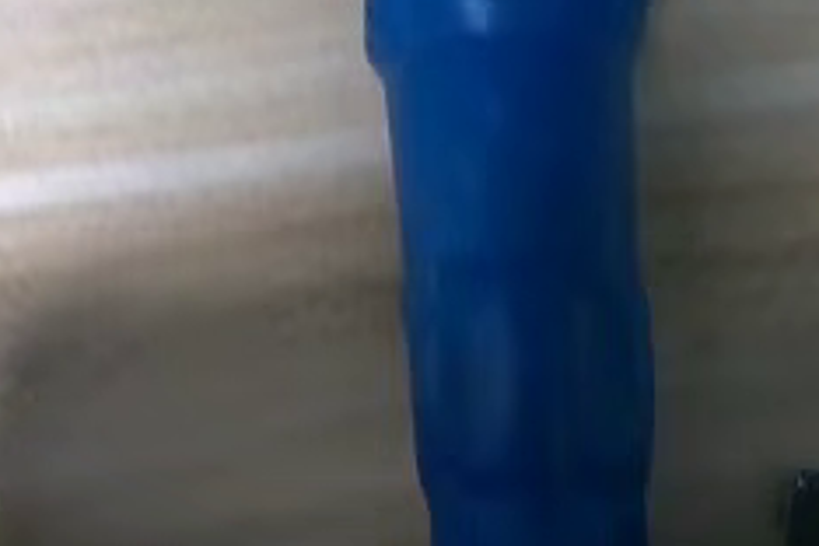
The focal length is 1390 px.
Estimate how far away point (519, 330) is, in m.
0.10
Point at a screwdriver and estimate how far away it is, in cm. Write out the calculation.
Position in the image: (519, 260)
Edge pixels: (414, 432), (652, 419)
Size in pixels = √((652 - 414)² + (432 - 419)²) = 238 px
Actual size ≈ 1.7 cm
Distance from the camera = focal length × actual size / size in pixels = 1390 × 1.7 / 238 = 9.9 cm
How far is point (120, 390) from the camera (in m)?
0.11
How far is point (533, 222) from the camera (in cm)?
9.6
